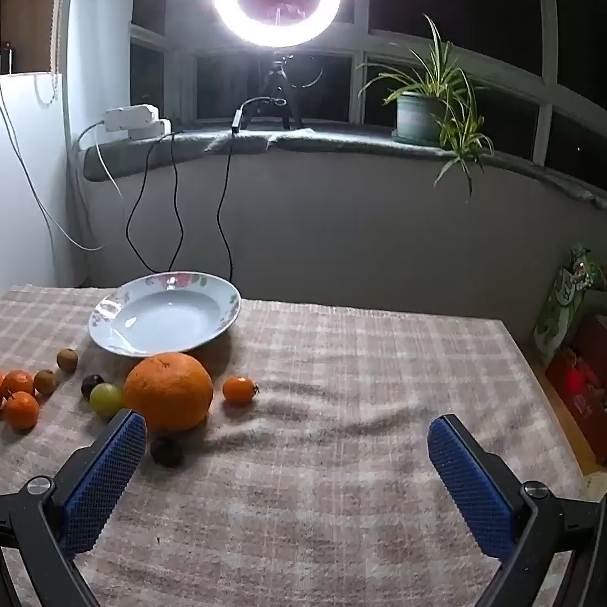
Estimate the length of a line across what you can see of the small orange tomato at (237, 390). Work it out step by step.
Actual size ≈ 3.1 cm
Endpoints: (222, 390), (258, 390)
Size in pixels = 258 - 222 = 36 px
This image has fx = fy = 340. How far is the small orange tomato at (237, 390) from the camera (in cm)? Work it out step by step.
Depth = focal length * actual size / size in pixels = 340 * 3.1 / 36 = 29.3 cm
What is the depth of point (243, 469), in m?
0.23
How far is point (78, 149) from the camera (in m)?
0.59
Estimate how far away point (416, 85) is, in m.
0.50
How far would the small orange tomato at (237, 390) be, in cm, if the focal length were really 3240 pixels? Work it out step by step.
Depth = focal length * actual size / size in pixels = 3240 * 3.1 / 36 = 279.0 cm
